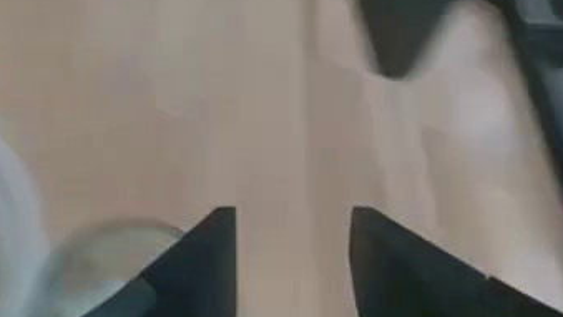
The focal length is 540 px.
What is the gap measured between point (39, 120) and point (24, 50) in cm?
3.6

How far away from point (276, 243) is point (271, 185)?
0.031 m

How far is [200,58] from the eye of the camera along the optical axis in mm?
289

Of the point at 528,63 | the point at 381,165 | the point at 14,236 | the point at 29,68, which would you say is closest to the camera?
the point at 14,236

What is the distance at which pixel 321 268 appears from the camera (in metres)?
0.269

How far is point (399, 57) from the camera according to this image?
164 mm

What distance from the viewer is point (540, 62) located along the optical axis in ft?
1.644

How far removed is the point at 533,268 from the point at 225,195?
0.755ft

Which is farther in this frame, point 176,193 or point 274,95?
point 274,95

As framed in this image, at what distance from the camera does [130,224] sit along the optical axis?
0.222 m

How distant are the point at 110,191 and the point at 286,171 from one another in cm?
9.7

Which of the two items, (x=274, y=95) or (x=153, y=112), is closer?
(x=153, y=112)

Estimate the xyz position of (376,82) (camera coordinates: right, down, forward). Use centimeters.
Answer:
(6.2, -5.1, 36.8)

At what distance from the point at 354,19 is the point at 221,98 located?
0.493 feet

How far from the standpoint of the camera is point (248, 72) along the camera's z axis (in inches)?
11.99

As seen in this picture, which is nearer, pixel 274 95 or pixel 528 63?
pixel 274 95

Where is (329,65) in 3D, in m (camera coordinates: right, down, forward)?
(0.030, -0.059, 0.349)

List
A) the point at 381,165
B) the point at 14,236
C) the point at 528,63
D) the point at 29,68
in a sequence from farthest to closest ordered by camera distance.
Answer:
the point at 528,63 > the point at 381,165 > the point at 29,68 > the point at 14,236

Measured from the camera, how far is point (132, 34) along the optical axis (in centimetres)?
27.0

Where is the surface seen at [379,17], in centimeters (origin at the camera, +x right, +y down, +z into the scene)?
(3.0, -4.4, 17.0)

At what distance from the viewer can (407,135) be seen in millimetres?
360

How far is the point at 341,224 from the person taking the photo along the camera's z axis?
0.290 m
